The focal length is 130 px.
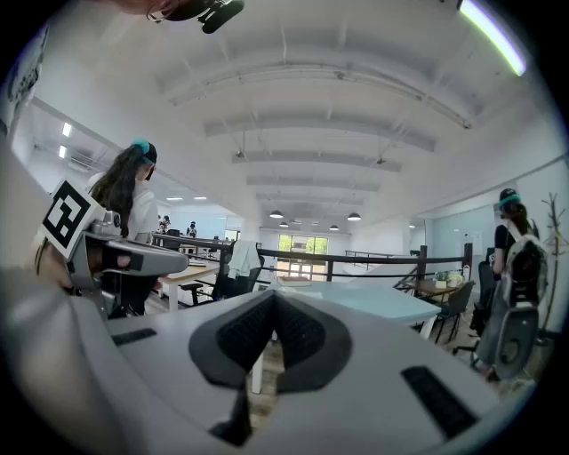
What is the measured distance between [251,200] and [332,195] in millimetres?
3674

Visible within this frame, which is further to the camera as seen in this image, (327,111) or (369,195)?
(369,195)

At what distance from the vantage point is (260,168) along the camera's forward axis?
14.659 ft

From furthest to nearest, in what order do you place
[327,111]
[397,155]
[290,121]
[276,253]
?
[397,155], [290,121], [327,111], [276,253]

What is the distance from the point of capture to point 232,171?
13.841 ft

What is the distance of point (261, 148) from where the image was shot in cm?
354.8

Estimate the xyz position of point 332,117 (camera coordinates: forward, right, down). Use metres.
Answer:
(2.235, 1.087, -2.262)

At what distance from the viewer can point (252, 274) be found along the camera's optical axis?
1324 millimetres

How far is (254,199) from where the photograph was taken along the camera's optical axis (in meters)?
6.233

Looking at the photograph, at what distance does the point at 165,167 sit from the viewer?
198.5 cm

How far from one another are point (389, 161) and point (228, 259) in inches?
191.54

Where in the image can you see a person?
(124, 195)

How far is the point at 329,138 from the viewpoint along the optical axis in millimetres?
2872

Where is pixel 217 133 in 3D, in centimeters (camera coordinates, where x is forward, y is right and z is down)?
(261.0, -144.9, -217.2)

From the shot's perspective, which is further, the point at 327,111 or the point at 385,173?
the point at 385,173

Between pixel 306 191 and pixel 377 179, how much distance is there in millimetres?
2868

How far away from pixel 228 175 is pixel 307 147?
258.0 centimetres

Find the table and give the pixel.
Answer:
(374, 299)

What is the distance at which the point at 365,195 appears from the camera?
17.477ft
